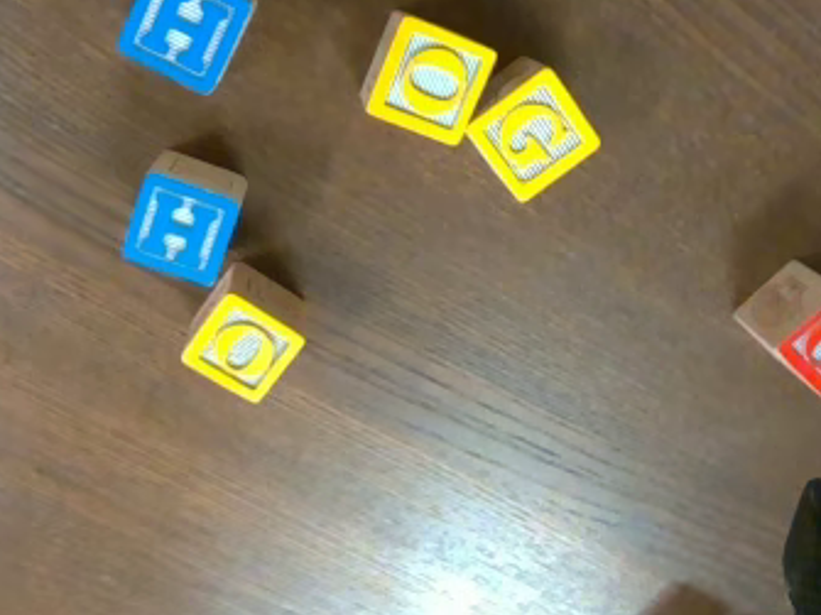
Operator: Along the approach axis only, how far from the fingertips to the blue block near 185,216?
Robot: I'd say 15 centimetres.
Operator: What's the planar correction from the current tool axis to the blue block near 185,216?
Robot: Move the gripper 5 centimetres left and 2 centimetres down.
